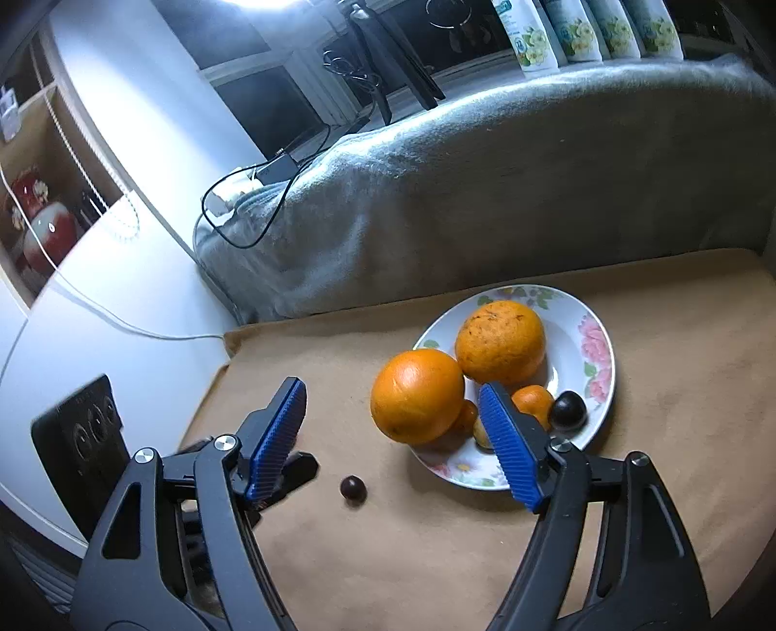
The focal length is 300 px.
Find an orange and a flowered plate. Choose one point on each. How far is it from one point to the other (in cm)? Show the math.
Orange: at (416, 402), depth: about 17.6 cm
Flowered plate: at (580, 358), depth: about 19.2 cm
Offset across the image: about 13.0 cm
Depth offset = 19.2 - 17.6 = 1.6 cm
Total distance = sqrt(offset across the image^2 + depth offset^2) = sqrt(13.0^2 + 1.6^2) = 13.1 cm
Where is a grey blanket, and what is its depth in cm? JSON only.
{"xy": [602, 165], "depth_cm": 16.6}
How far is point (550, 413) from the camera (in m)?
0.165
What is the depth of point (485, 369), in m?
0.200
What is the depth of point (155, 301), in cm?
40.9
